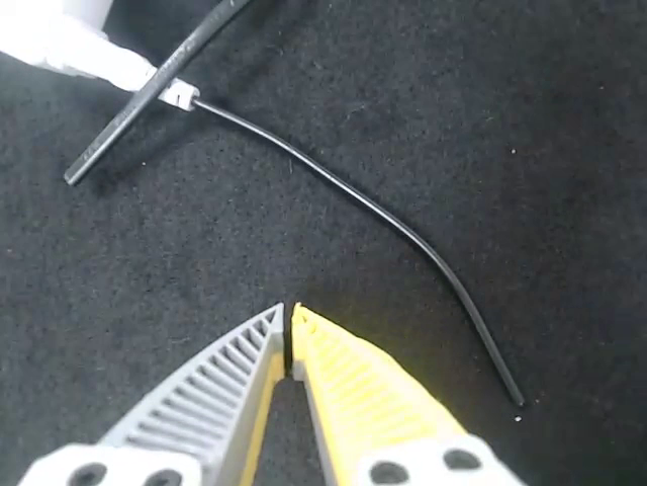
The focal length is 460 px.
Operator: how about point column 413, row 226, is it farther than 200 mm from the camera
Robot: Nope.
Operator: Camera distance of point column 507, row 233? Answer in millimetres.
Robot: 132 mm.
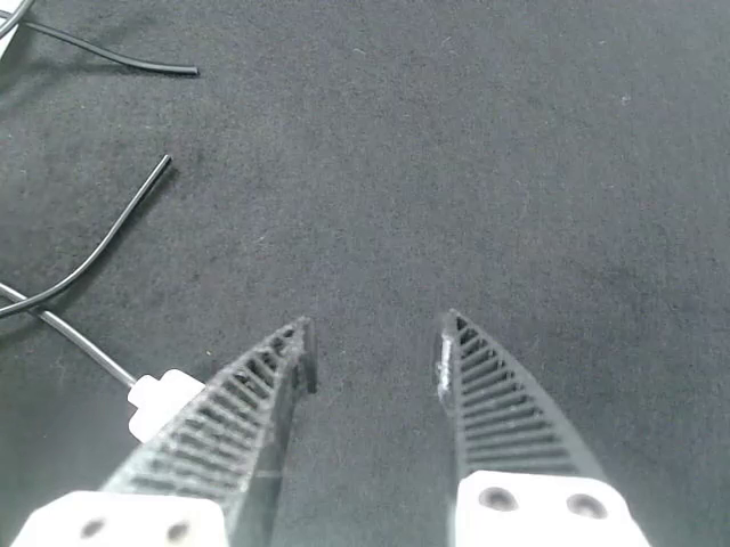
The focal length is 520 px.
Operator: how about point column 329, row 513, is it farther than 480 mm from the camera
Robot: Nope.
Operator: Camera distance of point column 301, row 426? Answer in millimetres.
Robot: 213 mm.
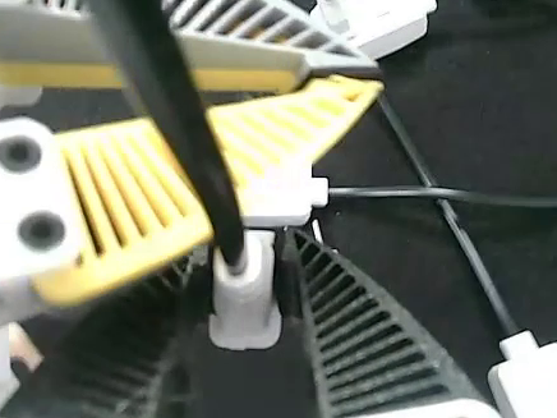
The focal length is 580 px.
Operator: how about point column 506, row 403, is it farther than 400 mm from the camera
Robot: Nope.
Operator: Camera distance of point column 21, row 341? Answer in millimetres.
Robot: 239 mm.
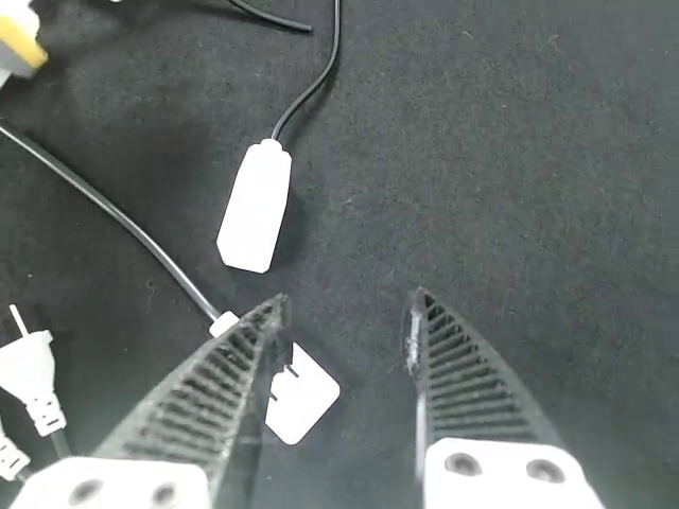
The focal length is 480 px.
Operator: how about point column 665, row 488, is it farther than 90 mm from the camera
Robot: Yep.
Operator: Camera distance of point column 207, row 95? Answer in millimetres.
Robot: 231 mm.
